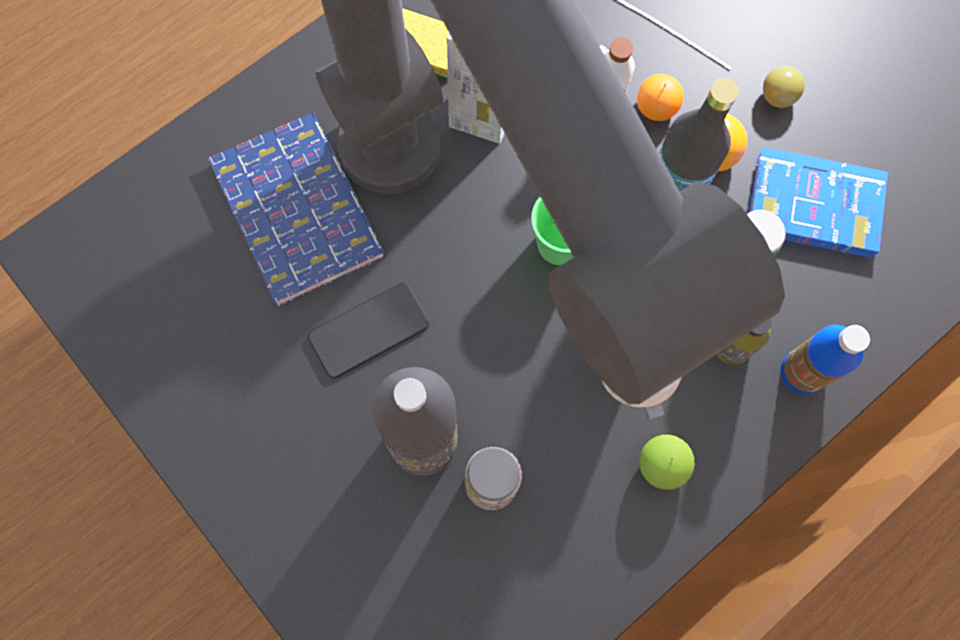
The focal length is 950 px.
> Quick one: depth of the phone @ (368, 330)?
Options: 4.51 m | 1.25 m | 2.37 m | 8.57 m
1.25 m
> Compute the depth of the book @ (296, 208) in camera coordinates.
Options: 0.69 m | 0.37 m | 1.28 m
1.28 m
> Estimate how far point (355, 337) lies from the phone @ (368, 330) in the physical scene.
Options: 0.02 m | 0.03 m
0.02 m
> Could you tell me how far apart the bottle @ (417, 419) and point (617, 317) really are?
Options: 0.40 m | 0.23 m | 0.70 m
0.40 m
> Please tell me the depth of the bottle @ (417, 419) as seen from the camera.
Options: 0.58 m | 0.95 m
0.95 m
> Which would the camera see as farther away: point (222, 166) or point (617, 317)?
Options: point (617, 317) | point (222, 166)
point (222, 166)
